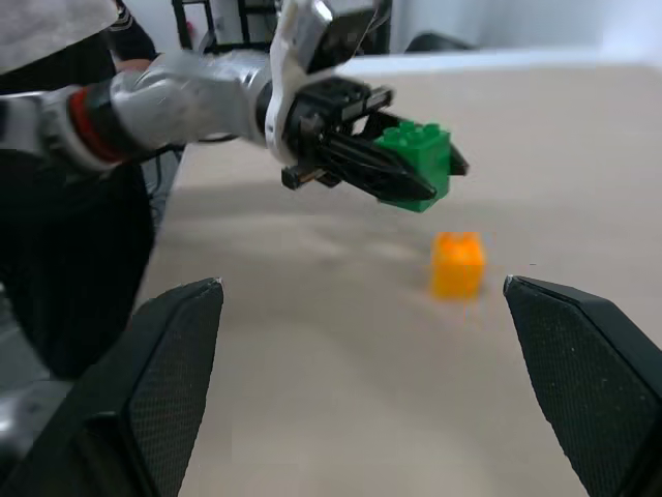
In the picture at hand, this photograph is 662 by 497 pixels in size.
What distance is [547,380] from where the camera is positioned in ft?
0.279

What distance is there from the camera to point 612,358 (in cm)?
6.6

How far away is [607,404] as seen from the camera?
0.067 meters

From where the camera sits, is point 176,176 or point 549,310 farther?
point 176,176

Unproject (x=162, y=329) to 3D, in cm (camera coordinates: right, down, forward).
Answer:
(-2.8, 1.4, 6.9)

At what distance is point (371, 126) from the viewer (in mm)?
306

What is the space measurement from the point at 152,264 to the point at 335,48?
0.211 m

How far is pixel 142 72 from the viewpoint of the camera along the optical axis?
0.309m

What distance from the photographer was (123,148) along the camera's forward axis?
0.329 metres

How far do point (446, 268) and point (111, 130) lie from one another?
273 mm

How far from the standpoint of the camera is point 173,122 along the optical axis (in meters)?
0.310

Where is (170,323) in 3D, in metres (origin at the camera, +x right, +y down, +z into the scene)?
(-0.027, 0.013, 0.071)

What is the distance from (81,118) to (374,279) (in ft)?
0.853

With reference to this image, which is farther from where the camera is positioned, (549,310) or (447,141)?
(447,141)

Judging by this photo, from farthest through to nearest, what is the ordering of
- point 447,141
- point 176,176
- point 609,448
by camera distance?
point 176,176 → point 447,141 → point 609,448

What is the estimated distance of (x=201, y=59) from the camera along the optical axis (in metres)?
0.307

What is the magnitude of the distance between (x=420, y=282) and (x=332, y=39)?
17.6 cm

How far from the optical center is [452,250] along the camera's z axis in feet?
0.903

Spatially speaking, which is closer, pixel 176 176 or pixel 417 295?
pixel 417 295

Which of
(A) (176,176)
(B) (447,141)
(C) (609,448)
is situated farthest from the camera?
(A) (176,176)

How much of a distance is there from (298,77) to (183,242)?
168mm

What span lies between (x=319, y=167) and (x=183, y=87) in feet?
0.388

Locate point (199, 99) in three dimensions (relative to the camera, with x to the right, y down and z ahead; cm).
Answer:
(-9.5, -10.9, 30.2)
